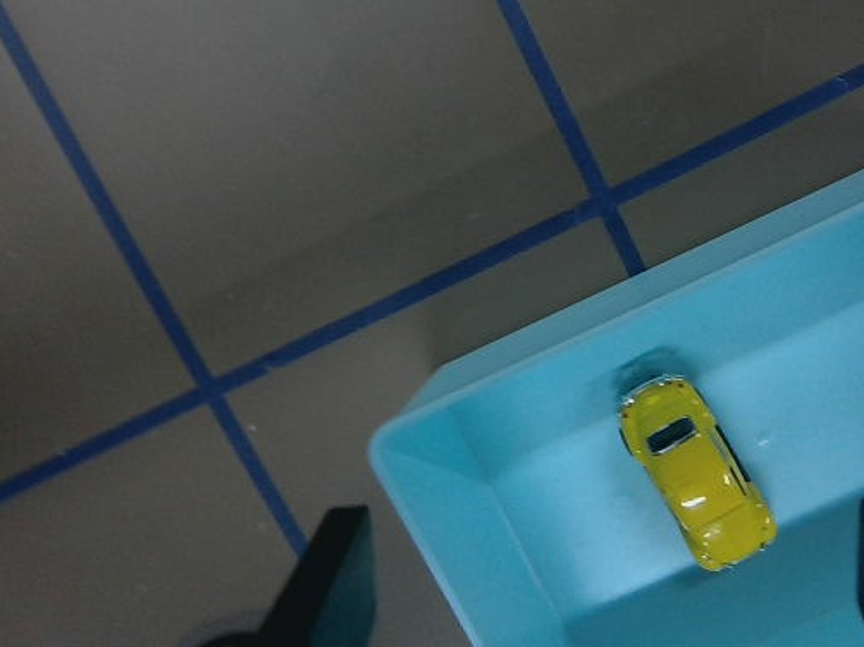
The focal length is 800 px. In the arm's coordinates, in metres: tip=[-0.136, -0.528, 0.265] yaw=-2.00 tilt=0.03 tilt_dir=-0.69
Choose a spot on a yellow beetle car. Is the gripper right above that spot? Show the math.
Yellow beetle car: pixel (672, 432)
Where the gripper would land: (577, 335)
Error right in the image: about 0.049 m
Error up in the image: about -0.064 m
Image right, in the arm's axes = (cos(yaw), sin(yaw)) = (cos(-2.00), sin(-2.00)) = (-0.416, -0.909)
Image up, in the arm's axes = (-sin(yaw), cos(yaw)) = (0.909, -0.416)
Move = error right * image right + error up * image up = 0.049 * (-0.416, -0.909) + (-0.064) * (0.909, -0.416) = (-0.079, -0.018) m
New position = tip + move = (-0.136, -0.528) + (-0.079, -0.018) = (-0.215, -0.546) m
Distance to move = sqrt((-0.079)^2 + (-0.018)^2) = 0.081 m
Lined up (within 0.02 m)? 0.081 >= 0.02, so no
